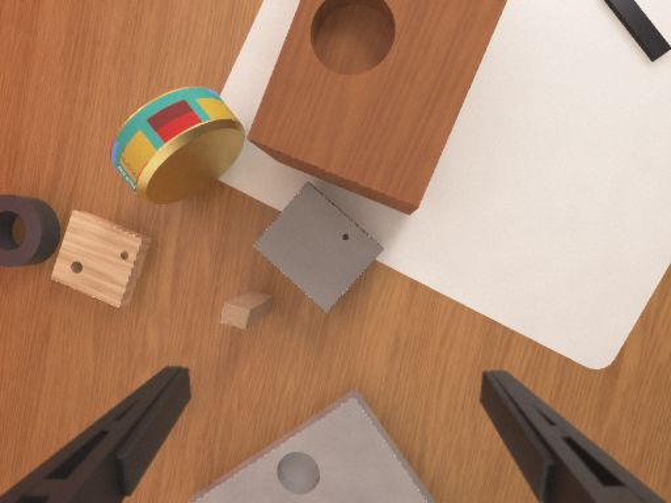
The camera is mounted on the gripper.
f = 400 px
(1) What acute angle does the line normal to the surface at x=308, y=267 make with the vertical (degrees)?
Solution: 0 degrees.
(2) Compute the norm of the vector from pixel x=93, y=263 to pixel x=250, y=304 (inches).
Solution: 5.8 in.
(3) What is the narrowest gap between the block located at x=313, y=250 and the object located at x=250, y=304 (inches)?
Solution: 0.9 in.
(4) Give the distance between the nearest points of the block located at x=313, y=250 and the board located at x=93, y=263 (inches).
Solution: 3.6 in.
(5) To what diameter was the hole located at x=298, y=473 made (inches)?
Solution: 1.3 in.
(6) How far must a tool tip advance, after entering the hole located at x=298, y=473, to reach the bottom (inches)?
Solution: 0.4 in.
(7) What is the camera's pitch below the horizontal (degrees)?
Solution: 83 degrees.
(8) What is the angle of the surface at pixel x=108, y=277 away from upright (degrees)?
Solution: 90 degrees.
